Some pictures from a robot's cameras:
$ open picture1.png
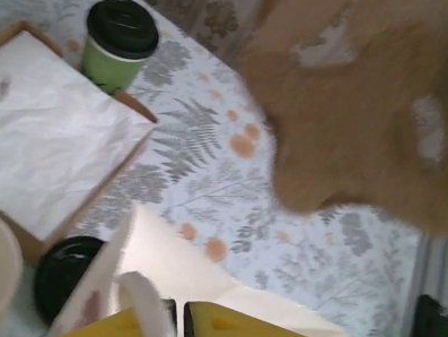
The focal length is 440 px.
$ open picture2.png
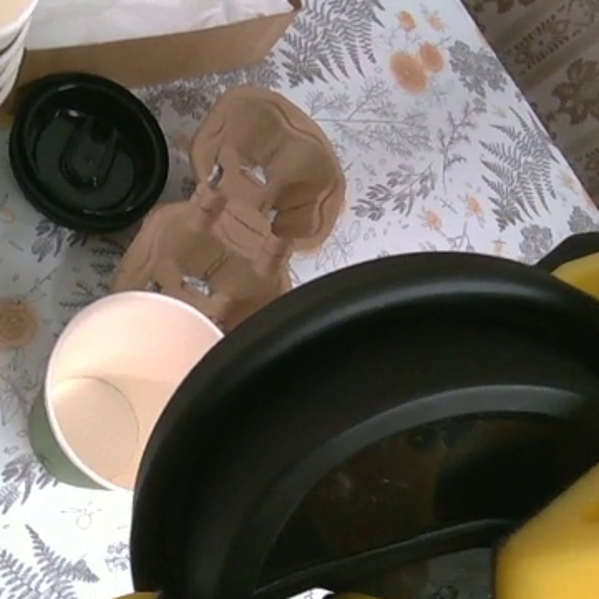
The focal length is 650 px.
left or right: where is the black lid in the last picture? left
